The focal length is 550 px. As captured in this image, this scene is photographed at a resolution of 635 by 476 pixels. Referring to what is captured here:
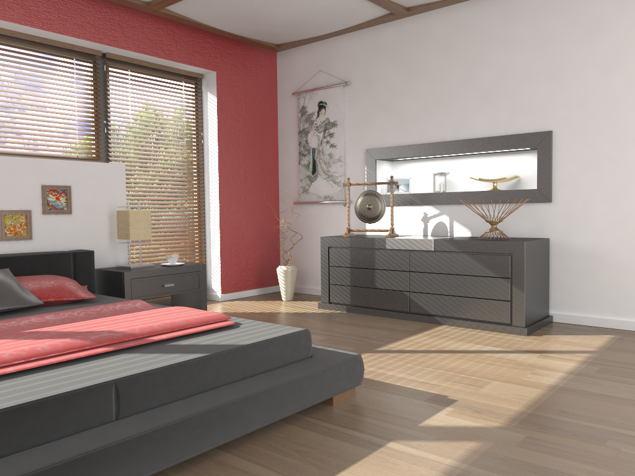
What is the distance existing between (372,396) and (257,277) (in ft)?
10.4

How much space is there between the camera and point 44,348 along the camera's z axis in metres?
1.89

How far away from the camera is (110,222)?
13.5 ft

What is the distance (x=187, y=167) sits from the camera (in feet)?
16.4

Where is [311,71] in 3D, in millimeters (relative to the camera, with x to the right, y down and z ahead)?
(-57, -1610, 5316)

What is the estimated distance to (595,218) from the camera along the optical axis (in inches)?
148

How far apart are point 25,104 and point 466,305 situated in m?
3.41

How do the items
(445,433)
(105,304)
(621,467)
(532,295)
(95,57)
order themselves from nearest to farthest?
(621,467)
(445,433)
(105,304)
(532,295)
(95,57)

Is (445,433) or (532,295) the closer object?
(445,433)

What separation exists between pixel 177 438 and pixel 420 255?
2672mm

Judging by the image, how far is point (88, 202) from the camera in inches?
157

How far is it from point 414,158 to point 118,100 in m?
2.54

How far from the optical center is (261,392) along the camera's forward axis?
1.95 metres

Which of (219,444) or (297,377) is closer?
(219,444)

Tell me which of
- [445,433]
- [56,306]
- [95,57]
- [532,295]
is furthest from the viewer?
[95,57]

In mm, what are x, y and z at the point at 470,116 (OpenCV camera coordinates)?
(1202, -949, 4306)

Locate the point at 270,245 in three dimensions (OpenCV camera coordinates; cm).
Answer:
(-48, 8, 558)

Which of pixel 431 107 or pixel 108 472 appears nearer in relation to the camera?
pixel 108 472

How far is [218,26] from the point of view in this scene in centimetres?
457

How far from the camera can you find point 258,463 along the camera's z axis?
70.2 inches

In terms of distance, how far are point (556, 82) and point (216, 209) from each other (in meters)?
3.00

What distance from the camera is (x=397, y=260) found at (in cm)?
414

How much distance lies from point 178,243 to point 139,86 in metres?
1.40
